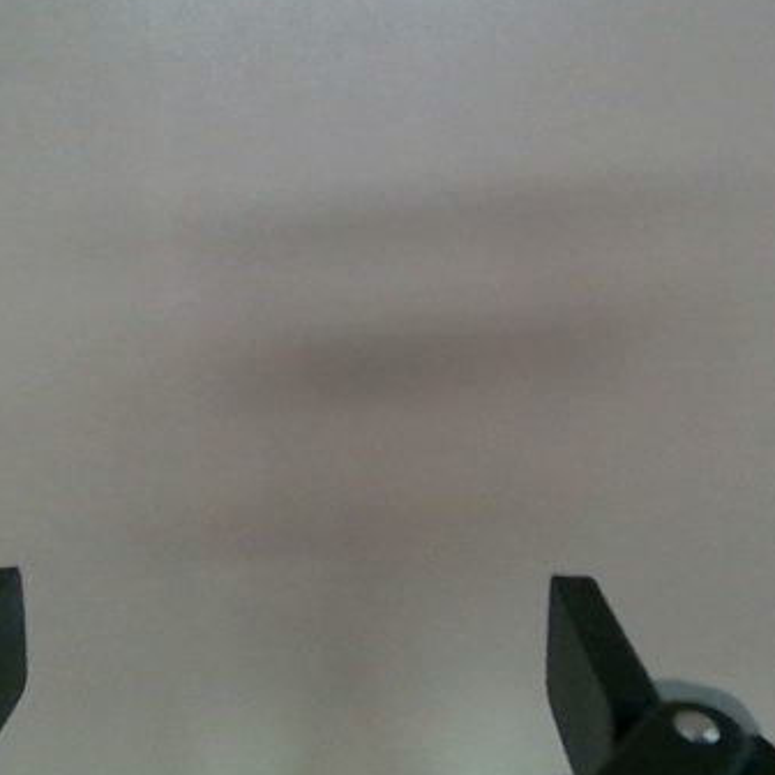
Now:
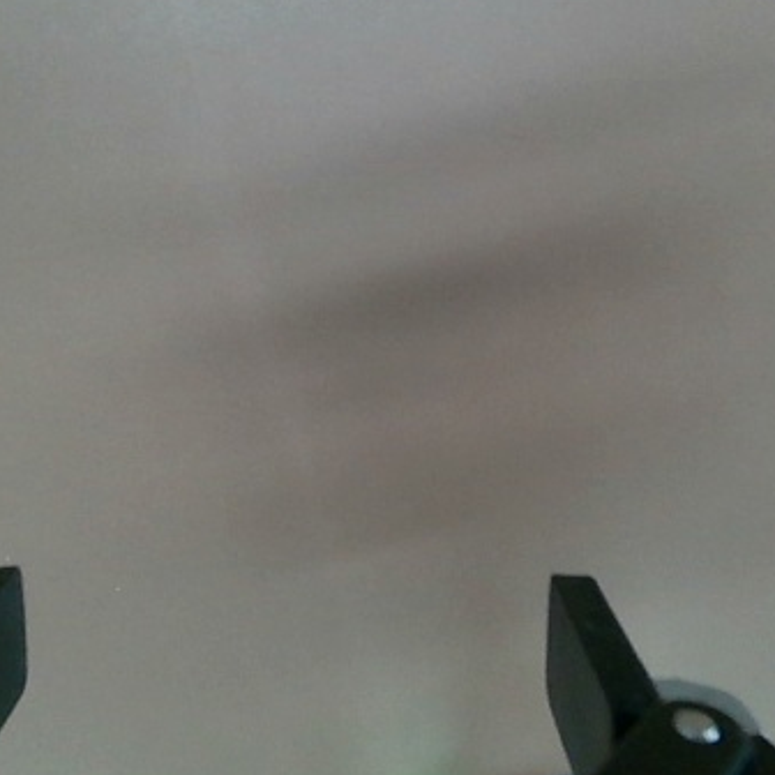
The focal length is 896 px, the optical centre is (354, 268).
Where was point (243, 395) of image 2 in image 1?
[149, 392]
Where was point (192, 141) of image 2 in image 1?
[145, 140]
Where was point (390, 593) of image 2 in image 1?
[258, 610]
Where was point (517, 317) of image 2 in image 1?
[424, 362]
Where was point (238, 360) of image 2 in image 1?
[151, 357]
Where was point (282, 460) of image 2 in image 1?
[176, 461]
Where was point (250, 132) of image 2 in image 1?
[202, 142]
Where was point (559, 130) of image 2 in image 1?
[491, 194]
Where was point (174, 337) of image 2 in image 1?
[93, 324]
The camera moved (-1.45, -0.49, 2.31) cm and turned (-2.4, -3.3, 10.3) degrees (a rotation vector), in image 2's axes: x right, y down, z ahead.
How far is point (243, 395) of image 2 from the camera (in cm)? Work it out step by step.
In image 1: (149, 392)
Lens distortion: small
Corrected for the turn = (149, 392) rotated by (2.4, 3.3, -10.3) degrees = (225, 382)
Shift in x = 225 - 243 = -18 px
Pixels from centre = 225 - 354 = -129 px
Depth = (focal length × move right - pixels from centre × move ahead) / shift = (896 × (-1.45) - (-129) × 2.31) / (-18) = (-1299.2 - (-297.99)) / (-18) = -1001.21 / (-18) = 55.6 cm
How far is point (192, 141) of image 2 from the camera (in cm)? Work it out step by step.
In image 1: (145, 140)
Lens distortion: small
Corrected for the turn = (145, 140) rotated by (2.4, 3.3, -10.3) degrees = (175, 138)
Shift in x = 175 - 192 = -17 px
Pixels from centre = 175 - 354 = -179 px
Depth = (focal length × move right - pixels from centre × move ahead) / shift = (896 × (-1.45) - (-179) × 2.31) / (-17) = (-1299.2 - (-413.49)) / (-17) = -885.71 / (-17) = 52.1 cm
